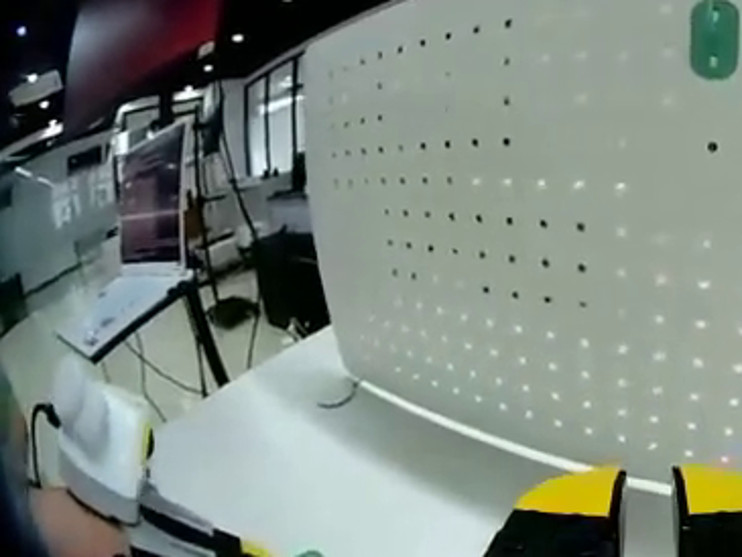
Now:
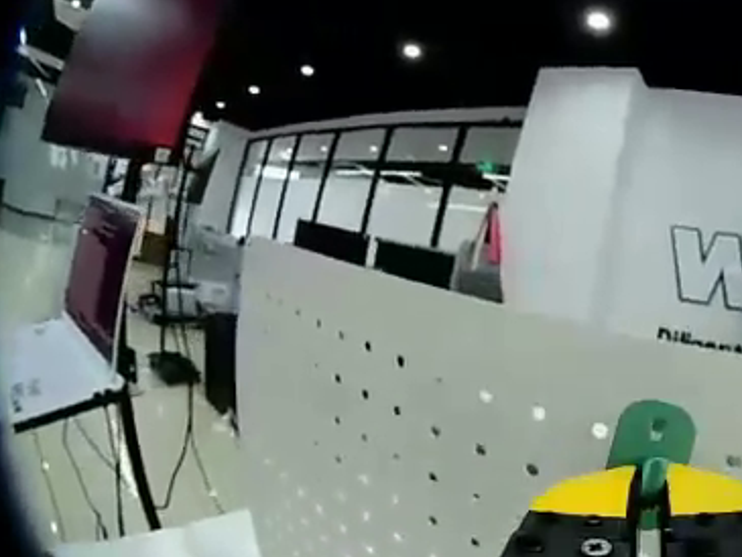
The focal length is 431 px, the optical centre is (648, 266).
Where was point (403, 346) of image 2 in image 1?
[449, 23]
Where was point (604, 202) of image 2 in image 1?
hidden
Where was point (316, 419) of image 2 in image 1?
[381, 126]
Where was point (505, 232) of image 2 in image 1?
hidden
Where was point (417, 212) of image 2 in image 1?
hidden
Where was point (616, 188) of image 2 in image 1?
hidden
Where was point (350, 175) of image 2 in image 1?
hidden
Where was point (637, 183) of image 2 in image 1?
hidden
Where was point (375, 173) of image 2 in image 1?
hidden
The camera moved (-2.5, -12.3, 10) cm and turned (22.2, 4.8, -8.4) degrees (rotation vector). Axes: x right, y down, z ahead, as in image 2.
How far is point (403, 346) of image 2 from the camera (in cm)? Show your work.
Same point in image 1: (449, 23)
Lens distortion: too large to triangulate
Depth ~ 17.6 cm
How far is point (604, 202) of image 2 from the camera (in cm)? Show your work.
Same point in image 1: hidden, so can't triangulate
Depth ~ 247.9 cm
